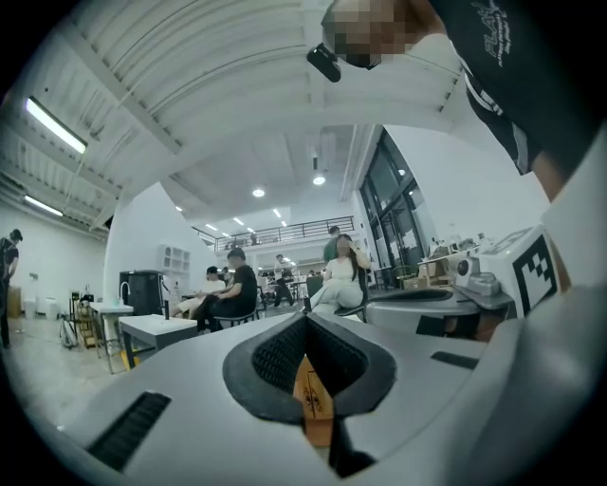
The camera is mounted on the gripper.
- What distance is point (x=370, y=143) from the camera at? Use m.
- From the lens, point (x=370, y=143) is about 3.73 m away.
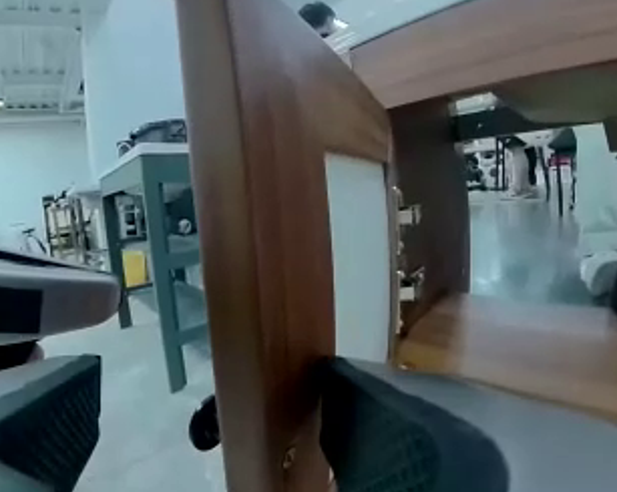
- What distance is point (x=121, y=123) from the camera at? Use m.
- From the lens, point (x=121, y=123) is about 2.49 m away.
